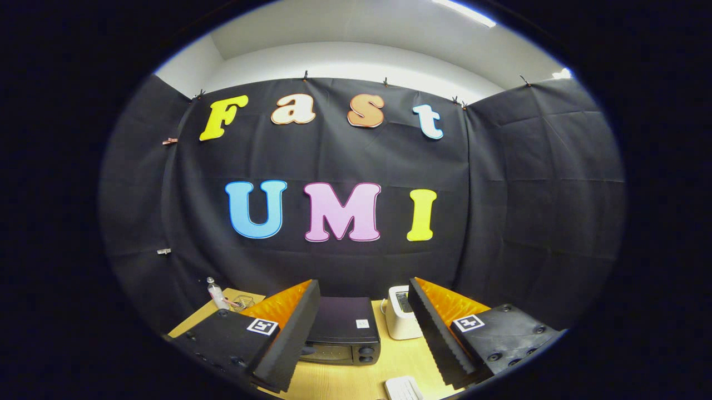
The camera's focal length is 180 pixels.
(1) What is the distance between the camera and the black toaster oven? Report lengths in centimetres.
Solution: I'd say 31.1 centimetres.
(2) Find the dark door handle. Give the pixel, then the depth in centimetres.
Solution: I can't spot any dark door handle.
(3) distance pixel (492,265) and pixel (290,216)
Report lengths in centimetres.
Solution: Around 107.0 centimetres.
